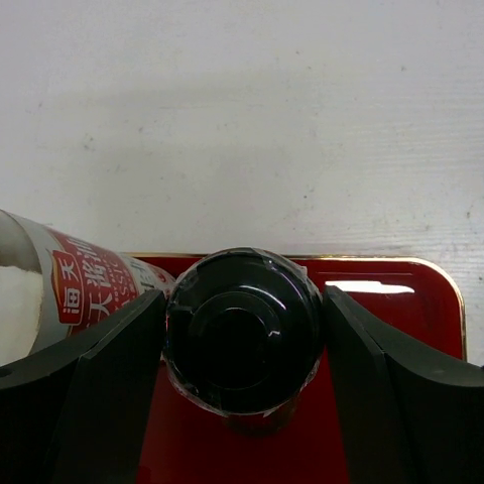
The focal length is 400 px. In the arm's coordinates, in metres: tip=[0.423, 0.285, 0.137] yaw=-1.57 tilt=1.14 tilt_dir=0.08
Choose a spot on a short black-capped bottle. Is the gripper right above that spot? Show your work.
Short black-capped bottle: pixel (243, 343)
Where the gripper would land: (243, 296)
Offset right in the image ≈ 0.004 m
Offset up in the image ≈ -0.018 m
Image right, in the arm's axes = (cos(yaw), sin(yaw)) = (cos(-1.57), sin(-1.57)) = (0.001, -1.000)
Image up, in the arm's axes = (-sin(yaw), cos(yaw)) = (1.000, 0.001)
Move = offset right × image right + offset up × image up = 0.004 × (0.001, -1.000) + (-0.018) × (1.000, 0.001) = (-0.018, -0.004) m
Goal = tip + move = (0.423, 0.285) + (-0.018, -0.004) = (0.405, 0.281) m
Length of the move = √((-0.018)² + (-0.004)²) = 0.018 m
Lined up (within 0.02 m)? 0.018 < 0.02, so yes
